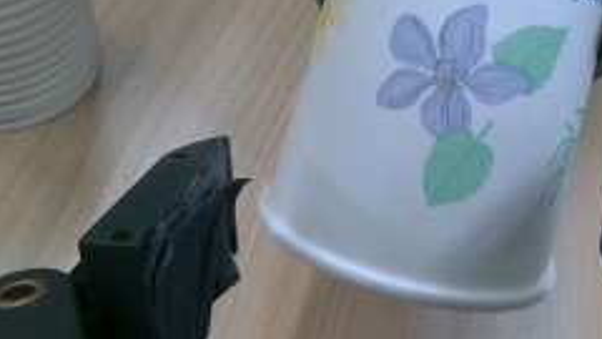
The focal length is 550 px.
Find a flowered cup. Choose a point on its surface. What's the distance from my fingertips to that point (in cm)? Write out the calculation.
Where the fingertips would meet: pixel (412, 202), depth ~ 11.4 cm
Flowered cup: pixel (412, 199), depth ~ 9.9 cm
Ahead = object depth - fingertip depth = 9.9 - 11.4 = -1.5 cm
Right of the fingertips ~ -0.1 cm
Down from the fingertips ~ -0.1 cm
Straight-line distance = sqrt(ahead**2 + right**2 + down**2) = sqrt((-1.5)**2 + (-0.1)**2 + (-0.1)**2) = 1.5 cm
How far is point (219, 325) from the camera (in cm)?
18.6
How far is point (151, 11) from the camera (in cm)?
25.3
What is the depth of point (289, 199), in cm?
10.2
